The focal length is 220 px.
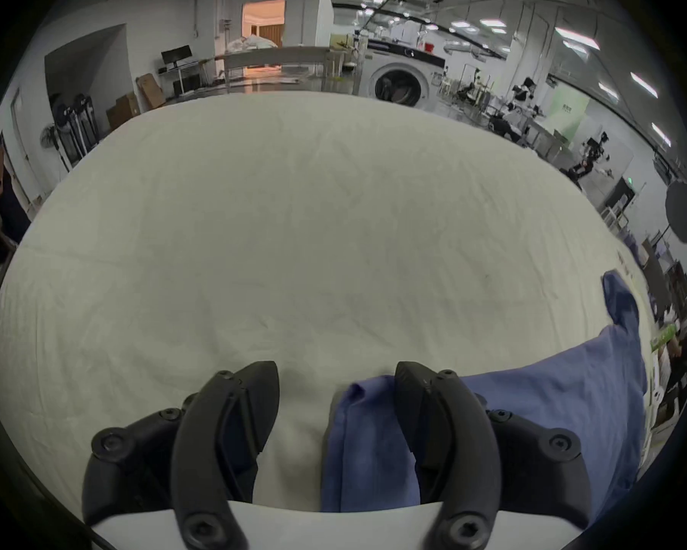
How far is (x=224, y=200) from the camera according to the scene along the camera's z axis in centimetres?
16.4

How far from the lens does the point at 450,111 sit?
3.291 metres

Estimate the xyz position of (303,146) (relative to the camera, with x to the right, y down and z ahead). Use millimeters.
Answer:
(-47, -155, 230)

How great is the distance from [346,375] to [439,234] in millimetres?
138

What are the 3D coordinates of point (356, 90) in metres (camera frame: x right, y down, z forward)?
(0.112, -1.361, 1.211)

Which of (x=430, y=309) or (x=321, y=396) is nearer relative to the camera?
(x=321, y=396)

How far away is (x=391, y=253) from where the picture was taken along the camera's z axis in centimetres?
15.9

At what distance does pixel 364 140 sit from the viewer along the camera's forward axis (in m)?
0.260

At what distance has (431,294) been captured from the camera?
14.6cm

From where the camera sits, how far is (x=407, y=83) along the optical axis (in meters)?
1.161

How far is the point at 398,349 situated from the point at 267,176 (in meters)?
0.189

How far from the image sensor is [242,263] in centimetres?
13.8

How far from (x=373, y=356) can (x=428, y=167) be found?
24.0 cm

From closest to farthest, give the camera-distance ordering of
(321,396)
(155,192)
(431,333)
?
1. (321,396)
2. (431,333)
3. (155,192)

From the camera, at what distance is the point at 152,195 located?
0.159m

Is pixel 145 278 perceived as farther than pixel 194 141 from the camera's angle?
No

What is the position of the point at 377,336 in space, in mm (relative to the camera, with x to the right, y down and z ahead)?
(21, 38, 129)

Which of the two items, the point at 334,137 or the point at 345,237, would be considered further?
the point at 334,137

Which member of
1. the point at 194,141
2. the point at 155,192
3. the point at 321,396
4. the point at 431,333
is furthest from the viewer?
the point at 194,141

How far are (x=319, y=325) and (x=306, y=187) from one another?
4.94 inches

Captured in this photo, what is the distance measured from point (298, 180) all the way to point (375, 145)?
0.139 m

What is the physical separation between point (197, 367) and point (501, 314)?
22.1 cm

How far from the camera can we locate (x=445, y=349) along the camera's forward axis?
0.421 feet
